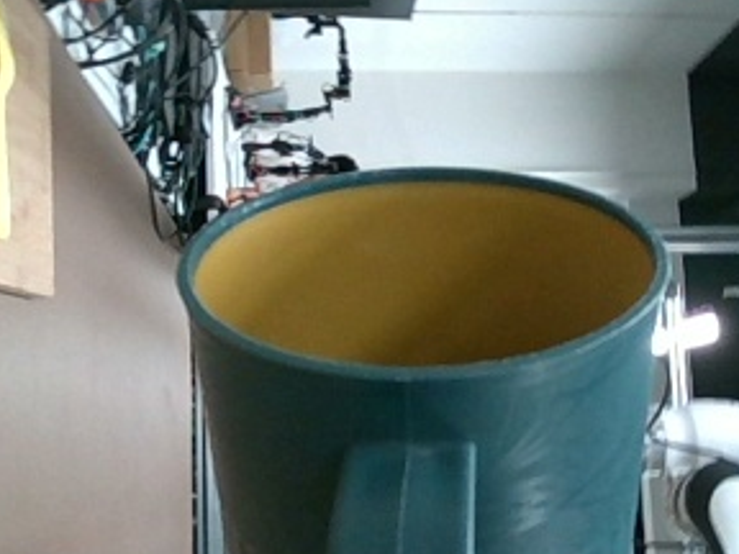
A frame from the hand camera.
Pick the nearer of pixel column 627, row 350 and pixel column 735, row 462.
pixel column 627, row 350
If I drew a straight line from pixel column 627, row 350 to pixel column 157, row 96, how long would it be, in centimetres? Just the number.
130.9
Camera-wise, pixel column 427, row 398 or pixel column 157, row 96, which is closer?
pixel column 427, row 398
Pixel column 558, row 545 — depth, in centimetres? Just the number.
14.5
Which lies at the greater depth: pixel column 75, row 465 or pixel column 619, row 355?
pixel column 75, row 465
